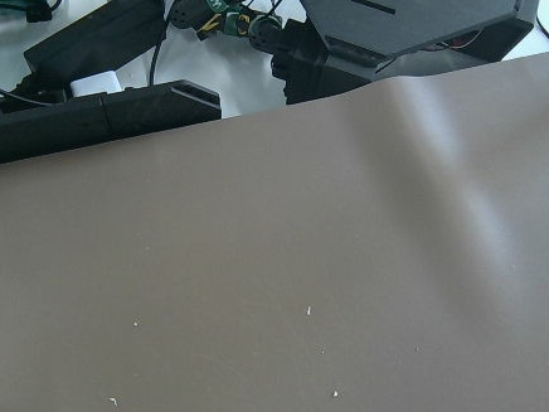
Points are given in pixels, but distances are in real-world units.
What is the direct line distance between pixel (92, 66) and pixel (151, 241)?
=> 26.7 cm
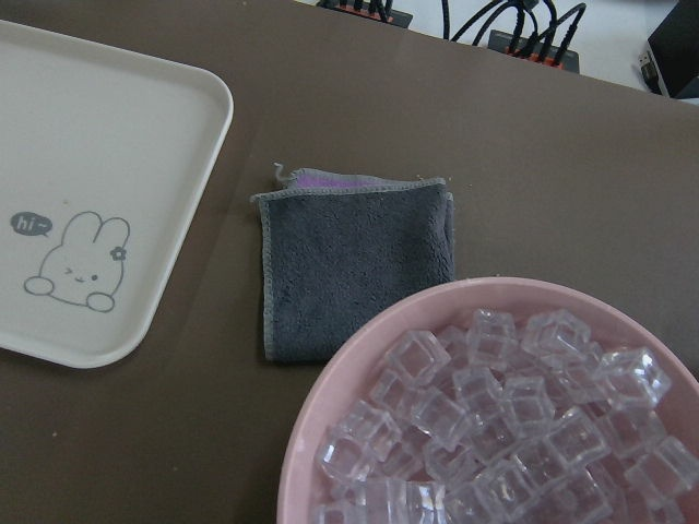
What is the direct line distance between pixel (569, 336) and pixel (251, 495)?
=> 19.7 cm
